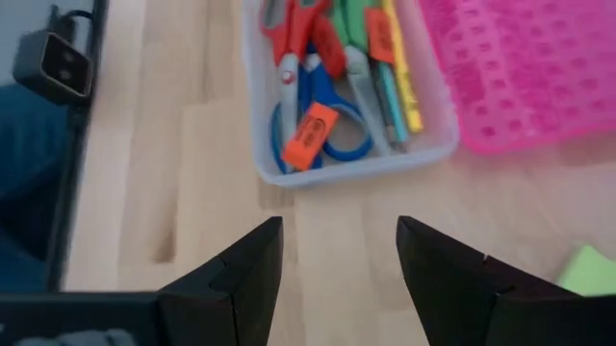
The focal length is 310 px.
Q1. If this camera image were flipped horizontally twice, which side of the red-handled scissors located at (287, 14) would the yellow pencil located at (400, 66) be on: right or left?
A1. right

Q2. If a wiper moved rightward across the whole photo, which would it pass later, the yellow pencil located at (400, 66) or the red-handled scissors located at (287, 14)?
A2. the yellow pencil

